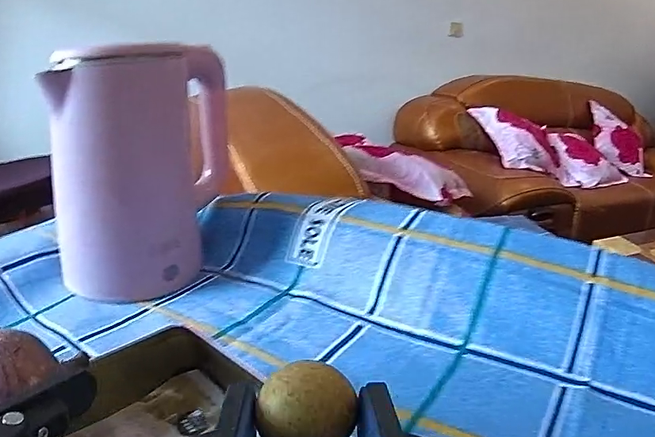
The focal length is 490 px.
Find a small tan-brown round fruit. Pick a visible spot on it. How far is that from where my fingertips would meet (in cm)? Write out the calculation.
Where the fingertips would meet: at (306, 405), depth ≈ 12.9 cm
Small tan-brown round fruit: at (307, 406), depth ≈ 10.8 cm
Ahead = object depth − fingertip depth = 10.8 − 12.9 = -2.1 cm
Right of the fingertips ≈ 0.0 cm
Down from the fingertips ≈ -0.6 cm
Distance = √(ahead² + right² + down²) = √((-2.1)² + 0.0² + (-0.6)²) = 2.2 cm
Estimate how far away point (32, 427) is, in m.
0.132
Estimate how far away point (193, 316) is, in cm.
37.8
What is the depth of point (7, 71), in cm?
173.5
